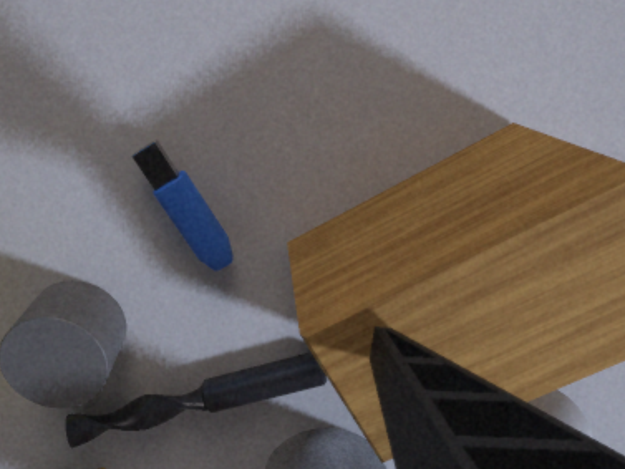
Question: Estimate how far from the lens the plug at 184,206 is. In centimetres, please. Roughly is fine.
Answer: ~15 cm

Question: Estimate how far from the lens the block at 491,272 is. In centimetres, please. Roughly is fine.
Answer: ~12 cm

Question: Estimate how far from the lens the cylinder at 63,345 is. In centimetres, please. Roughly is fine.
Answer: ~15 cm

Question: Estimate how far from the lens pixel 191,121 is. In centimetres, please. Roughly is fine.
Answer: ~15 cm

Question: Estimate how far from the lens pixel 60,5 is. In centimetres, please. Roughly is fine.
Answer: ~14 cm

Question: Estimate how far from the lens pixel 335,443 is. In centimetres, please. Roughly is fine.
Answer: ~19 cm

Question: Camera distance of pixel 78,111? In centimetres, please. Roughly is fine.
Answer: ~15 cm

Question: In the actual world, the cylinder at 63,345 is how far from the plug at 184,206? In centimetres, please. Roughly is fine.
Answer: ~6 cm

